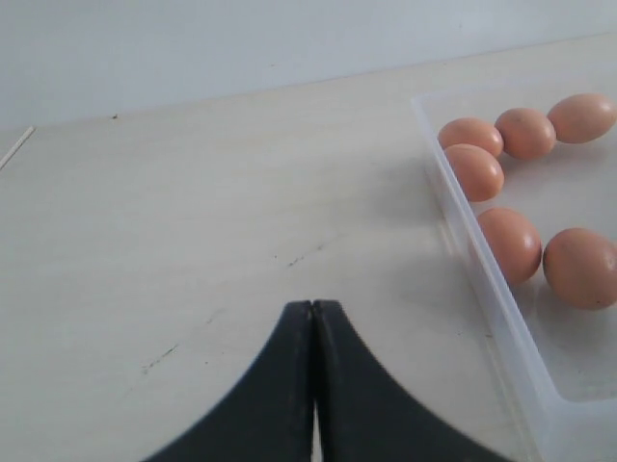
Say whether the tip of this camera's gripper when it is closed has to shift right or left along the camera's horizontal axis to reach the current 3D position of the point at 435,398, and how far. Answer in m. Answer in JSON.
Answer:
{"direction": "right", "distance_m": 0.070}

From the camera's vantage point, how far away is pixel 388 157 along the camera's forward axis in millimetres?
471

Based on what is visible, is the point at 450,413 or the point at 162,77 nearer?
the point at 450,413

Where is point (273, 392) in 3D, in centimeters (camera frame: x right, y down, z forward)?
(-0.5, 2.9, 7.6)

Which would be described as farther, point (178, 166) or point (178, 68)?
point (178, 68)

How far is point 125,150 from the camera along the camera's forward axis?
569 mm

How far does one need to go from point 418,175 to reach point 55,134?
48.8 cm

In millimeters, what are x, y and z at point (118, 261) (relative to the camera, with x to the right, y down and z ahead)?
(-158, 43, 400)

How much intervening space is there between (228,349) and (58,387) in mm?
111

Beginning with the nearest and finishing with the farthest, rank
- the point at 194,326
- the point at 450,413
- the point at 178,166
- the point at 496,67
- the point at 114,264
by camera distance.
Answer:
1. the point at 450,413
2. the point at 194,326
3. the point at 114,264
4. the point at 178,166
5. the point at 496,67

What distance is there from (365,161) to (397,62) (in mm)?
252

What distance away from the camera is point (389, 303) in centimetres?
32.2

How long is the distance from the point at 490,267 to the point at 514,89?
9.62 inches

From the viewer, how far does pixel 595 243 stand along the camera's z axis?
27.6cm

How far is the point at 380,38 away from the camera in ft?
2.08

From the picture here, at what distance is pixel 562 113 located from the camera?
411mm

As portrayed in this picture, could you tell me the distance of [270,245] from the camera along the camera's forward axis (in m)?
0.39

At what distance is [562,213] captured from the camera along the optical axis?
370 millimetres

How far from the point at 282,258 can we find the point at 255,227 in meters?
0.05

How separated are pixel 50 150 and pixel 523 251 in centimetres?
55.1

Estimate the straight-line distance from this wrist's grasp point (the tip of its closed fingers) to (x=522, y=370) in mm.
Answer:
180

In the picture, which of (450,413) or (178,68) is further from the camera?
(178,68)

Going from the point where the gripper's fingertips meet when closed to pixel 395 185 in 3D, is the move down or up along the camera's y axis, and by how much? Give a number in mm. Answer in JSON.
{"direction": "up", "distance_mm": 54}

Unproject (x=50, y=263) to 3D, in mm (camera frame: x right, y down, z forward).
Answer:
(-220, 46, 412)

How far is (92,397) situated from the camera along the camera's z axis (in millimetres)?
298

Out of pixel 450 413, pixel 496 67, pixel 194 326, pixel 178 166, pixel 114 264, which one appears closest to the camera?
pixel 450 413

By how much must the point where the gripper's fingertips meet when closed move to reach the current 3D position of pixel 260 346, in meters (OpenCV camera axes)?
(-0.032, 0.058, 0.195)
